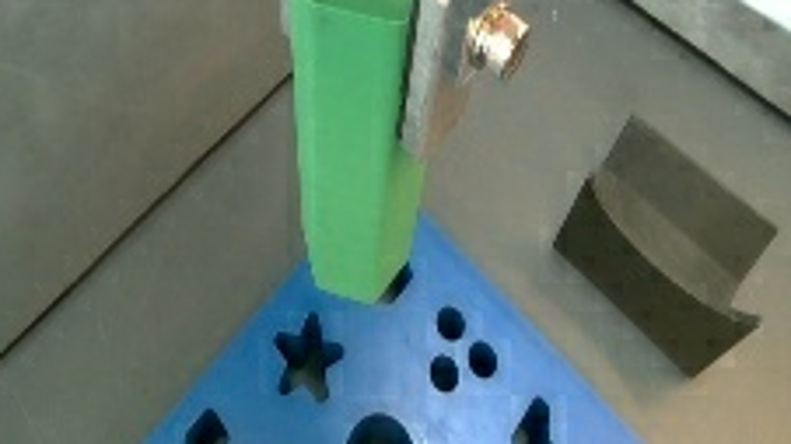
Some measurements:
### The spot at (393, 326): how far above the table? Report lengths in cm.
5.0

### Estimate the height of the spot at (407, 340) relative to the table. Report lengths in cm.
4.9

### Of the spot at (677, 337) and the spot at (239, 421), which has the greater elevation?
spot at (239, 421)

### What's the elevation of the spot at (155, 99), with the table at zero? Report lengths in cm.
4.9

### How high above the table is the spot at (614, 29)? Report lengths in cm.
0.0

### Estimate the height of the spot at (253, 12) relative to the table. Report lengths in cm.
4.7

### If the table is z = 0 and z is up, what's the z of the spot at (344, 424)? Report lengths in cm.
4.9

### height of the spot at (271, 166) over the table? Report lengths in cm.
0.0

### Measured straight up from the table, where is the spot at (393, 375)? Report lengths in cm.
5.0

